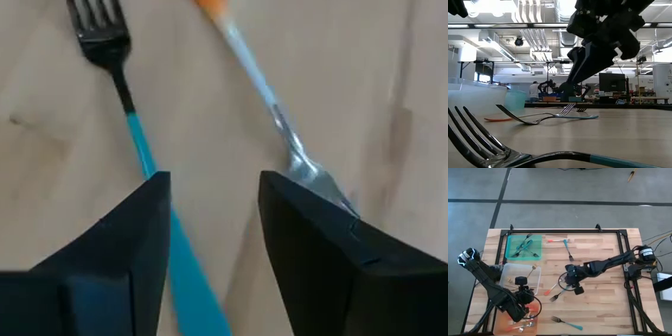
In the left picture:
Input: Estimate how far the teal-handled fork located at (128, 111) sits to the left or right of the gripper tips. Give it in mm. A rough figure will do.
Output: 39 to the left
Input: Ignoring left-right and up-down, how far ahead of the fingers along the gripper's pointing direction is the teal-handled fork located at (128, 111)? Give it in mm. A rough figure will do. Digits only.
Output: 80
